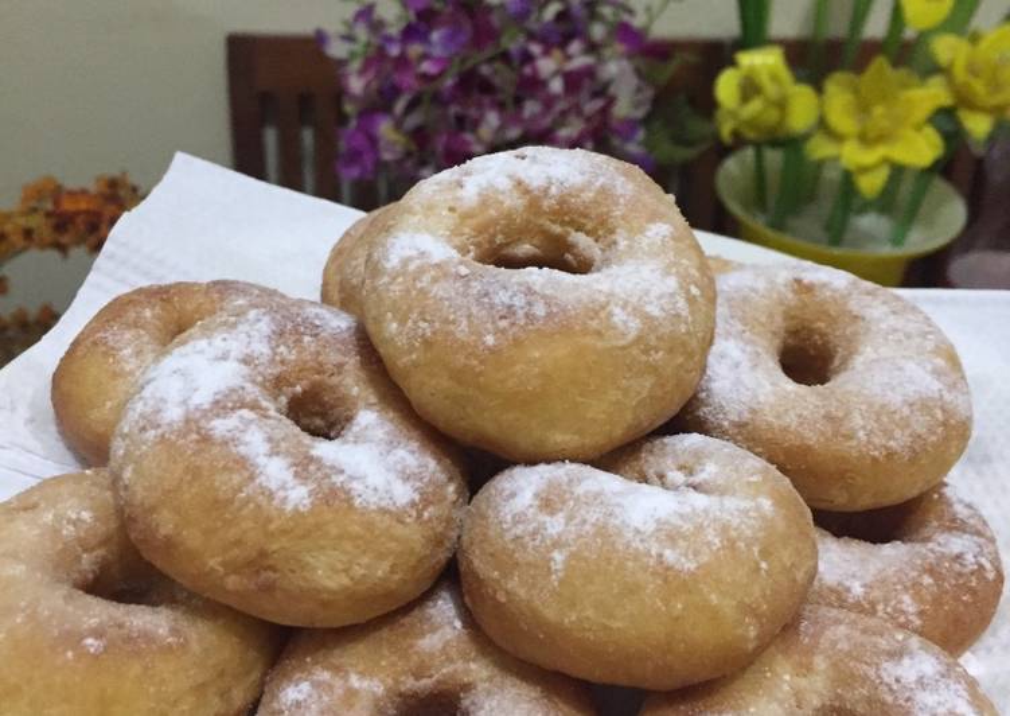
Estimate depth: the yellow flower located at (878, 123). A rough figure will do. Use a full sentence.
From where the picture was taken, the yellow flower located at (878, 123) is about 73 centimetres away.

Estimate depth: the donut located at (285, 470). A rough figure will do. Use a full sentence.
From where the picture was taken, the donut located at (285, 470) is about 44 centimetres away.

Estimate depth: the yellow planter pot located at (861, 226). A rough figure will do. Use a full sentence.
From where the picture was taken, the yellow planter pot located at (861, 226) is about 82 centimetres away.

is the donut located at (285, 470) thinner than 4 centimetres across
nope

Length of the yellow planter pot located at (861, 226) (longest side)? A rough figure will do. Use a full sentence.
Along its longest axis, the yellow planter pot located at (861, 226) measures 12 centimetres.

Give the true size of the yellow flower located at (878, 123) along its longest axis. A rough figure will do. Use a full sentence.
Based on the photo, the length of the yellow flower located at (878, 123) is estimated at 7 centimetres.

